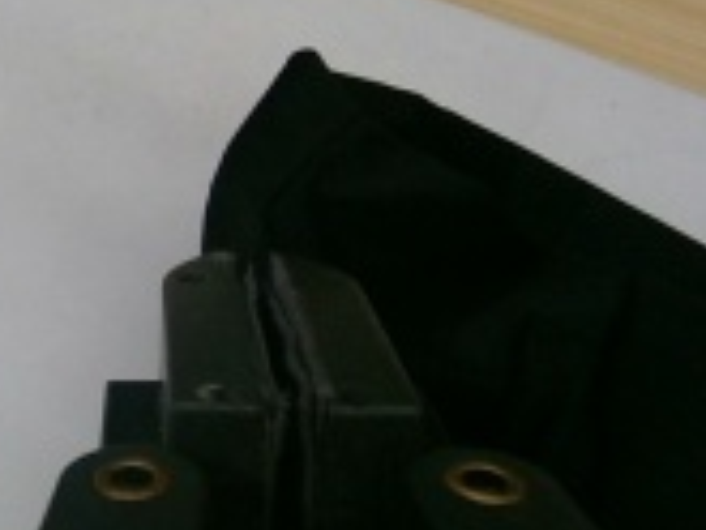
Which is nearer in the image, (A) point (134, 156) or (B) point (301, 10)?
(A) point (134, 156)

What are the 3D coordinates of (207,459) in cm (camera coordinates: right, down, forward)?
(-1.2, 1.6, 7.7)

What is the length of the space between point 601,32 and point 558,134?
0.06 m

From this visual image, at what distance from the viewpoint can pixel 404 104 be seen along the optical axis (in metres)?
0.18

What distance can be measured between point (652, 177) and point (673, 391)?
58 mm

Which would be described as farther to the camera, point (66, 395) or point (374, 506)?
point (66, 395)

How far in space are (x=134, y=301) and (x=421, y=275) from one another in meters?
0.05

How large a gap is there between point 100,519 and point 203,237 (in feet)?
0.36

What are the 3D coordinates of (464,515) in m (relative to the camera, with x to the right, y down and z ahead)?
(0.007, 0.018, 0.068)

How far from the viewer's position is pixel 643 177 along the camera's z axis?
0.18 m

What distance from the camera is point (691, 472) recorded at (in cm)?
12.9

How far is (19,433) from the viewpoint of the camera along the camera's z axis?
0.485 feet

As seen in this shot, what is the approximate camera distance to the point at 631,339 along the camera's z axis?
0.477 ft

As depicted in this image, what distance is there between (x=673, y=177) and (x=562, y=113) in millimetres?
23

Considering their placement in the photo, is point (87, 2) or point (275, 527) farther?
point (87, 2)

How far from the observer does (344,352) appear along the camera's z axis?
0.281ft

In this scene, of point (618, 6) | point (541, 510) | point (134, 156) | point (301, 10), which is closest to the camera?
point (541, 510)

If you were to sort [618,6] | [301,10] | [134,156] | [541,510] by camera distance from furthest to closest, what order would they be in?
[618,6] > [301,10] > [134,156] > [541,510]

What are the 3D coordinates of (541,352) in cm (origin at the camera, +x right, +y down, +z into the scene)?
(2.7, 1.3, 14.5)

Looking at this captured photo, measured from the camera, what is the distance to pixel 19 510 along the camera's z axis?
141 millimetres

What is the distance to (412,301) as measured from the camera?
15.4 centimetres

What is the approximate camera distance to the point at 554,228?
0.542 feet

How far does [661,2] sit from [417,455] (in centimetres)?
19.4
